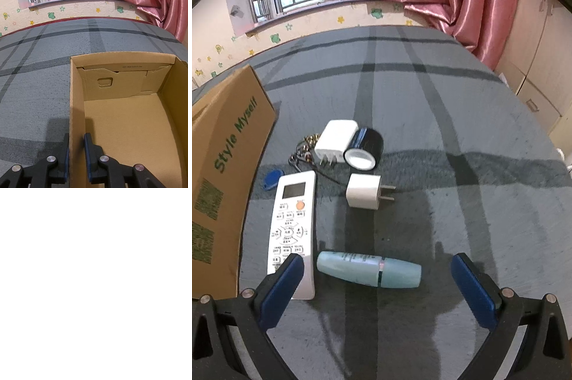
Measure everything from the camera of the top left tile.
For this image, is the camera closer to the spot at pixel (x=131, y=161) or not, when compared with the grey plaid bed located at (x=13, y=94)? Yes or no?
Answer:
Yes
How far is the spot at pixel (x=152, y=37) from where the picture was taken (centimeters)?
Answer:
56.1 cm from the camera.
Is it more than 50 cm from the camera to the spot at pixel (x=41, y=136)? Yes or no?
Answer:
No
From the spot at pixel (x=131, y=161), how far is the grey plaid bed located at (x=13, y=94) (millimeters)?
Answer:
Best guess: 337 mm.
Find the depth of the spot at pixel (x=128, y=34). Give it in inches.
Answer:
It's 21.1 in away.
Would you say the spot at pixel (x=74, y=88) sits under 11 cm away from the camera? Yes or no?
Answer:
No
